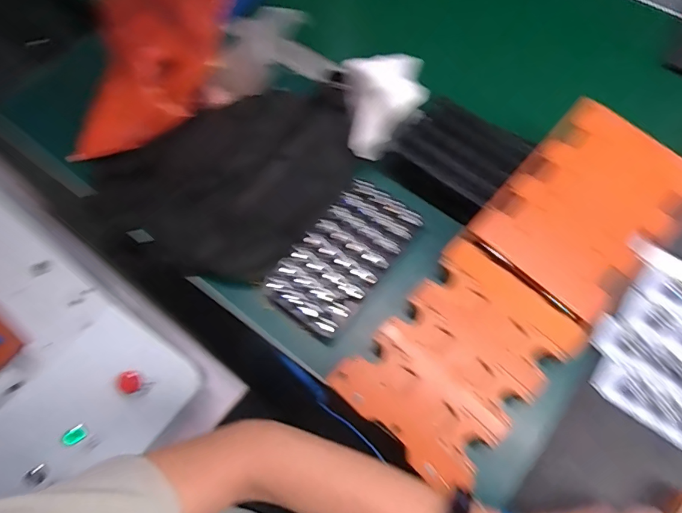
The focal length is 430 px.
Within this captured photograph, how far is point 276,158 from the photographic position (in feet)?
1.848

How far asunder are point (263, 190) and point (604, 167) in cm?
40.7

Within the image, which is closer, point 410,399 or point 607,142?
point 410,399

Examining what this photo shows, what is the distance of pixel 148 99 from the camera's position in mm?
585

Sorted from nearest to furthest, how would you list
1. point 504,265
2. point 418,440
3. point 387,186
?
point 418,440, point 504,265, point 387,186

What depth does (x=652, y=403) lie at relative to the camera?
0.465 meters

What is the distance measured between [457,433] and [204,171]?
0.433 meters

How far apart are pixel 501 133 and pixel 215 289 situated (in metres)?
0.403

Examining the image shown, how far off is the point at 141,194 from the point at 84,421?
29.9 cm

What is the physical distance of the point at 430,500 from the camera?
0.365 metres

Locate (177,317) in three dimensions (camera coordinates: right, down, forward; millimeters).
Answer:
(-271, 101, 717)

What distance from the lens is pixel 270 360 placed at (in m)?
0.776

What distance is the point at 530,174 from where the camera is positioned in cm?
51.3

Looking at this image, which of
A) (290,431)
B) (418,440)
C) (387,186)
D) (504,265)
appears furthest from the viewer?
(387,186)

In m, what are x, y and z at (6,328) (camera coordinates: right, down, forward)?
(-0.369, 0.079, 0.477)

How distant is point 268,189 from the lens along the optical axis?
21.64 inches

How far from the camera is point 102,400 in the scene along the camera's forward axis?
1.825ft

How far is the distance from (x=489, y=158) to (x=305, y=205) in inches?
9.19

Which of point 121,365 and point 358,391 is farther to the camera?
point 121,365

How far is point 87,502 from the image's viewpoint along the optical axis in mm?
285

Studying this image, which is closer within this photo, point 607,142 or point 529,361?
point 529,361

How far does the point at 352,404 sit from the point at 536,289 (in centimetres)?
24.1

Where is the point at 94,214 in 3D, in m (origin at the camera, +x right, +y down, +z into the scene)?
(-0.337, -0.058, 0.594)
